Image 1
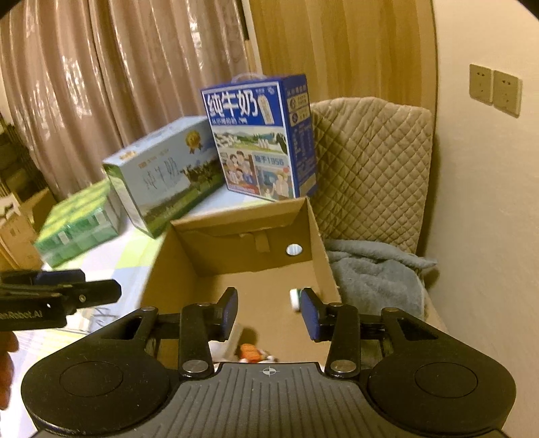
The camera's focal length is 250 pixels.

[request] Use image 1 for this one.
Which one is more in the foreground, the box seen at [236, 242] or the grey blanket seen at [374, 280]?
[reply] Looking at the box seen at [236, 242] and the grey blanket seen at [374, 280], what sits nearer the lens is the box.
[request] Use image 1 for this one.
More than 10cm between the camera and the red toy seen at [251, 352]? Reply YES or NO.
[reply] YES.
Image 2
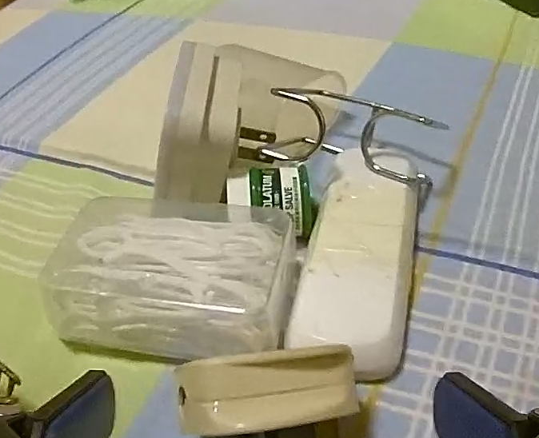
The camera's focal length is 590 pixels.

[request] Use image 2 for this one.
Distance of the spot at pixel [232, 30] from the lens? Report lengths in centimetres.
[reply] The spot at pixel [232, 30] sits 40.2cm from the camera.
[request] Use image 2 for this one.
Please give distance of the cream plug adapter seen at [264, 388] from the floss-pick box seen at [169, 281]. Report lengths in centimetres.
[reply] Measured in 3D, the distance from the cream plug adapter seen at [264, 388] to the floss-pick box seen at [169, 281] is 6.7cm.
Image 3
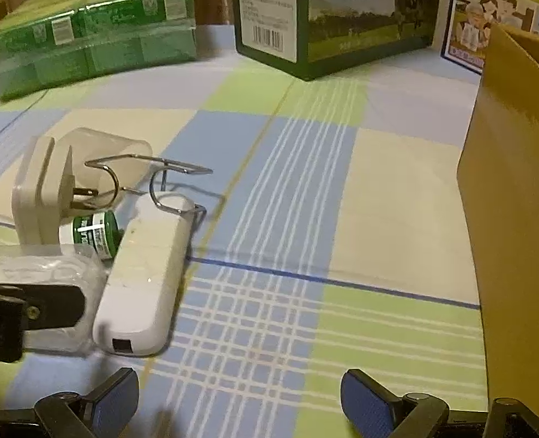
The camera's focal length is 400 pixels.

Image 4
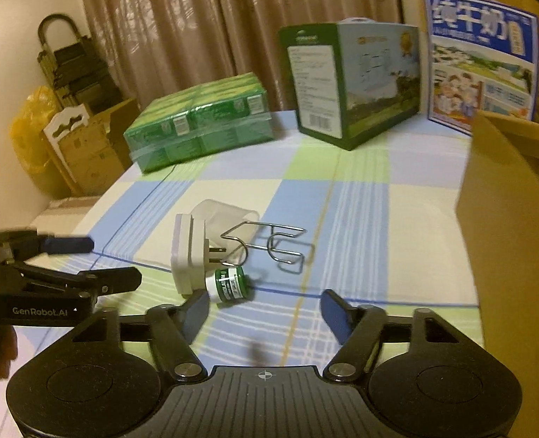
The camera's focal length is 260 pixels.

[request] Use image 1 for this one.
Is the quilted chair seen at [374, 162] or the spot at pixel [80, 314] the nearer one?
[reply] When the quilted chair seen at [374, 162] and the spot at pixel [80, 314] are compared by distance to the camera, the closer is the spot at pixel [80, 314].
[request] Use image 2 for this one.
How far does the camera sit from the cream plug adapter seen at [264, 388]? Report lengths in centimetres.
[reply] The distance between the lens and the cream plug adapter seen at [264, 388] is 14.9cm.
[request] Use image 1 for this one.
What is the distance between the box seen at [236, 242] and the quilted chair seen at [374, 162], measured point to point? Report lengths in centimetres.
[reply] Going straight from the box seen at [236, 242] to the quilted chair seen at [374, 162] covers 43.7cm.
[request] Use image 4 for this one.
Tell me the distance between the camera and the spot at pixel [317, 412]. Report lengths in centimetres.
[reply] In camera coordinates, the spot at pixel [317, 412] has a depth of 4.3cm.
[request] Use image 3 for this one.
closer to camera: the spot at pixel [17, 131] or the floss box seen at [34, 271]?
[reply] When the spot at pixel [17, 131] and the floss box seen at [34, 271] are compared by distance to the camera, the closer is the floss box seen at [34, 271].
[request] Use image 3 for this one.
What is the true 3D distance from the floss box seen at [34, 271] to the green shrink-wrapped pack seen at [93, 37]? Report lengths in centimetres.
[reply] The 3D distance between the floss box seen at [34, 271] and the green shrink-wrapped pack seen at [93, 37] comes to 32.9cm.
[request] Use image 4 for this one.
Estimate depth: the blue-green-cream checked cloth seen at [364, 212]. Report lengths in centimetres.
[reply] Along the camera's viewing axis, the blue-green-cream checked cloth seen at [364, 212] is 28.7cm out.
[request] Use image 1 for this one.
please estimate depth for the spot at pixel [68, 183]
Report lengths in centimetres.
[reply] The distance from the camera to the spot at pixel [68, 183] is 143.9cm.
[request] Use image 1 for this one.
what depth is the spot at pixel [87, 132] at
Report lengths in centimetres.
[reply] The distance between the camera and the spot at pixel [87, 132] comes out to 124.8cm.
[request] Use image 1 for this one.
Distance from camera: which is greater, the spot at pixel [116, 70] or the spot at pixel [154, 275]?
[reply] As for the spot at pixel [116, 70] and the spot at pixel [154, 275], the farther away is the spot at pixel [116, 70].
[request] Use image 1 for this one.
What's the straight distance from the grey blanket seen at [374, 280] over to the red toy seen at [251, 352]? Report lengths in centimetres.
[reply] Measured in 3D, the distance from the grey blanket seen at [374, 280] to the red toy seen at [251, 352] is 45.8cm.
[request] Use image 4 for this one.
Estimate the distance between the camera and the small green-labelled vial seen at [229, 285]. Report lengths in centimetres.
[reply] The small green-labelled vial seen at [229, 285] appears at a camera distance of 22.0cm.
